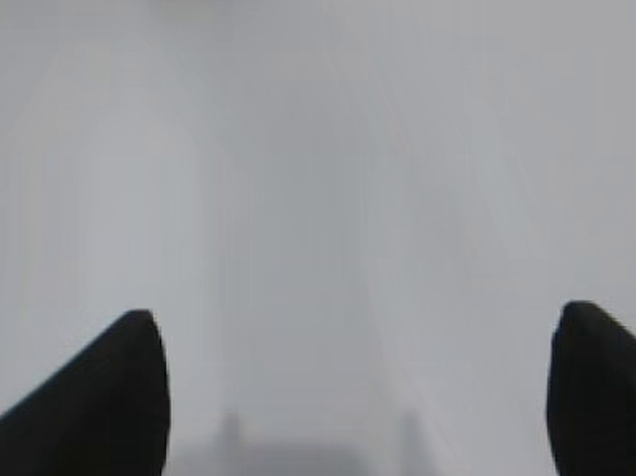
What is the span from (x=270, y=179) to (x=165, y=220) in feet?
0.170

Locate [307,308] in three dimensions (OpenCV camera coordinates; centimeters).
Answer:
(-0.4, 3.0, 33.7)

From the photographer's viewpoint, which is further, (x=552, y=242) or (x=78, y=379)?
(x=552, y=242)

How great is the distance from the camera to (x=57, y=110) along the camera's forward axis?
0.404m

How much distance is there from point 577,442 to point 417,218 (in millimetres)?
260

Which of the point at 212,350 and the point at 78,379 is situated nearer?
the point at 78,379

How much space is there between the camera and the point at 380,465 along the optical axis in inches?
11.76

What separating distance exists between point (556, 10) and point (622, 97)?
74 millimetres

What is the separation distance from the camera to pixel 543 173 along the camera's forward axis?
382 millimetres

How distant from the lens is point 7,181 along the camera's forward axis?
1.240 feet

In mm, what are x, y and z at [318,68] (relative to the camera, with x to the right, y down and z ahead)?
(0, -91, 423)

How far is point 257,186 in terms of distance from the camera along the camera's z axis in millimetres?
376

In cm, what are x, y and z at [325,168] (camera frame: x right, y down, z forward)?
(0.4, -3.4, 38.2)

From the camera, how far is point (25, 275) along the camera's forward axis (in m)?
0.349

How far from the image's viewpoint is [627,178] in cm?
38.0

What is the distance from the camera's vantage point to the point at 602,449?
0.098 metres

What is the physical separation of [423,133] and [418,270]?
0.084 metres

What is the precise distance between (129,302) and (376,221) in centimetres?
11.3

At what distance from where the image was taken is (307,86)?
1.361ft

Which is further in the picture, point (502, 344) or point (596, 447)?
point (502, 344)

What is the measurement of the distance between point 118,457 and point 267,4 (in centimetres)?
38.7
